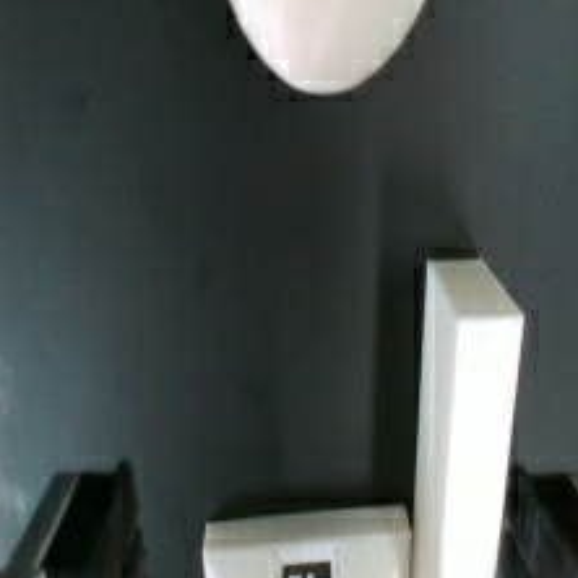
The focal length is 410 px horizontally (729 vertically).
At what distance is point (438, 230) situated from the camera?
0.154m

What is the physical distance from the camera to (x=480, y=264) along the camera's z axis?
0.152m

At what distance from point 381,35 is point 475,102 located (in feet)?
0.219

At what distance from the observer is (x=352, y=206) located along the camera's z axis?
152mm

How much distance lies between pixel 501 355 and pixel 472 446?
0.020 metres

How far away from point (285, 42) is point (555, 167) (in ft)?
0.367

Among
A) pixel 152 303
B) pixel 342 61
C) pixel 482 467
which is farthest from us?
pixel 152 303

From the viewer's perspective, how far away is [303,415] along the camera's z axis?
6.67 inches

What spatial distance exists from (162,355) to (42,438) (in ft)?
0.181

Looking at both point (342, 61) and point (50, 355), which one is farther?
point (50, 355)

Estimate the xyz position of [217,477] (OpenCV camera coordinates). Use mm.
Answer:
(-30, 45, 175)

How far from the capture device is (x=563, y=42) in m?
0.141

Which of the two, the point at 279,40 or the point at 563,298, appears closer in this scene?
the point at 279,40

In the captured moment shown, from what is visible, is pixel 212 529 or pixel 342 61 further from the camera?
pixel 212 529

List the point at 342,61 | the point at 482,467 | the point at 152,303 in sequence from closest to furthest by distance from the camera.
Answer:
1. the point at 342,61
2. the point at 482,467
3. the point at 152,303

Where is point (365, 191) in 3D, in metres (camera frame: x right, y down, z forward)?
(0.028, -0.020, 0.151)

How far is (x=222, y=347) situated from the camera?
163 mm

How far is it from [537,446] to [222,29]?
0.519 feet

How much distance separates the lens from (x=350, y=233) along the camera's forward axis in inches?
6.06

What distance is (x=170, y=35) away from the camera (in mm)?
139

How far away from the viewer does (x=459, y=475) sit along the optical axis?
0.458 ft

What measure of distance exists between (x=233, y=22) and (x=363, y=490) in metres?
0.118

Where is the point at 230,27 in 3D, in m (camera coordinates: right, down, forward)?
(-0.020, -0.050, 0.139)
